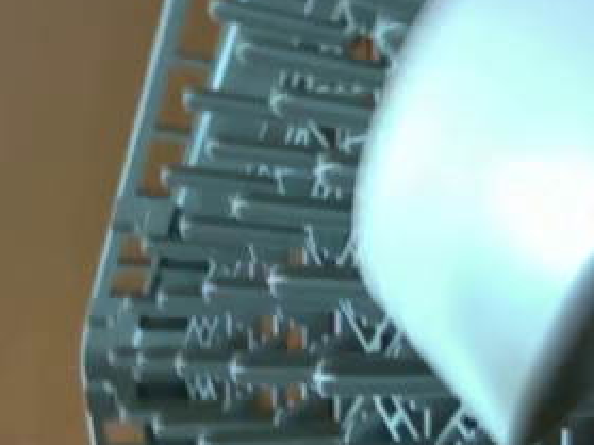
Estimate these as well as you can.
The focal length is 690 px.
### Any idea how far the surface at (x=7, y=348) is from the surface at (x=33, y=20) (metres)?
About 0.310m.

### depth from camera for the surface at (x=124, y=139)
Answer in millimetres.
The surface at (x=124, y=139) sits about 549mm away.

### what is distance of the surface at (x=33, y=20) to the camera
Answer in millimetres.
Depth: 473mm.

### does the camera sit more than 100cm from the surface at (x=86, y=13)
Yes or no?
No

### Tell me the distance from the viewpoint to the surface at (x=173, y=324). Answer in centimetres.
Maybe 57.2cm.

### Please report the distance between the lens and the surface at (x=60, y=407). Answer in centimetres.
It's roughly 69.4cm from the lens.

